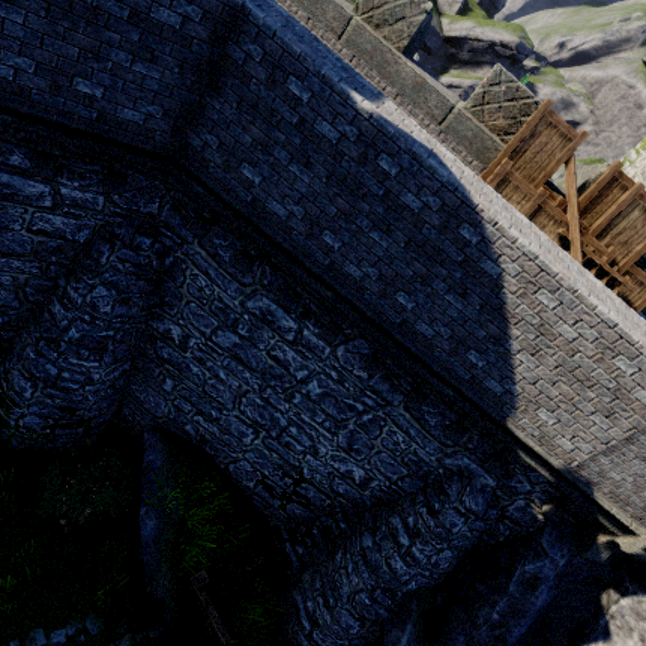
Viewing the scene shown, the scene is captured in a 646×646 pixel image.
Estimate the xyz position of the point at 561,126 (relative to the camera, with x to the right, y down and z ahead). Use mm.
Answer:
(4637, -3823, 8694)

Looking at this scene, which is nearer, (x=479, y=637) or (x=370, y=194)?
(x=370, y=194)

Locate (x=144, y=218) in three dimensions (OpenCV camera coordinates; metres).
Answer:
(-3.22, -1.95, 9.11)

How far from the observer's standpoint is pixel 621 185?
8936 millimetres

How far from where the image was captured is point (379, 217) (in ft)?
22.7

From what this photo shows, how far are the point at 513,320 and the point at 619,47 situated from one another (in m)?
84.7

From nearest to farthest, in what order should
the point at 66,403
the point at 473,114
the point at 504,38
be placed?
the point at 473,114 → the point at 66,403 → the point at 504,38

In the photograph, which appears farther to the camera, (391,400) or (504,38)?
(504,38)

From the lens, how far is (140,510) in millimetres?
11295

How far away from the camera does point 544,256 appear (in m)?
6.30

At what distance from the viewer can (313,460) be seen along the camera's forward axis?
36.1 ft

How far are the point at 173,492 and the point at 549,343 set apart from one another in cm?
861

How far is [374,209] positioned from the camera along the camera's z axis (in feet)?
22.6

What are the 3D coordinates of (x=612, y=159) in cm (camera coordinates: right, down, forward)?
(3768, -2127, 5776)

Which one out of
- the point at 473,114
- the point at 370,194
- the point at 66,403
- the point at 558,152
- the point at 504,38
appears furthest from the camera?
the point at 504,38

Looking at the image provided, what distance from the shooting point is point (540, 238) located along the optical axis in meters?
6.72

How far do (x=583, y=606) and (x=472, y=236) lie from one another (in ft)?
29.3

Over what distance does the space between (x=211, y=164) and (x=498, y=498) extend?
819 centimetres

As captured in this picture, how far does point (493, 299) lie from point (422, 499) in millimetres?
5101

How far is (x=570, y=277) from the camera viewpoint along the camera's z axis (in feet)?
20.8

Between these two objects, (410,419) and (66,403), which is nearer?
(410,419)

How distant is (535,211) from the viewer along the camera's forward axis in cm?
915

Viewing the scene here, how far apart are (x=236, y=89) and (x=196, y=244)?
3.17m
